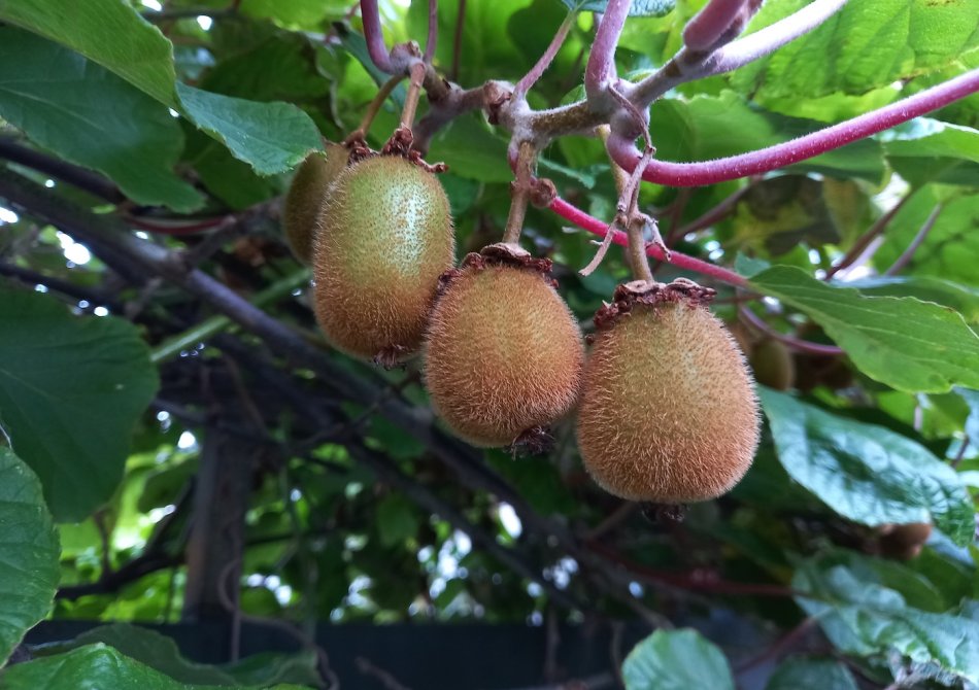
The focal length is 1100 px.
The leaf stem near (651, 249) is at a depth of thirty-three centimetres.
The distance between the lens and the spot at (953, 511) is forty-one centimetres.
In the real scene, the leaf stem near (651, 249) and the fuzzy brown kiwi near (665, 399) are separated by five centimetres, point to point.
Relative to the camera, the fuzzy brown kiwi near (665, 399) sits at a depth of thirty centimetres.
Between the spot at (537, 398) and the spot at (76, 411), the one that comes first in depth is the spot at (537, 398).
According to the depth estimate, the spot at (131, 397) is forty-one centimetres from the camera.
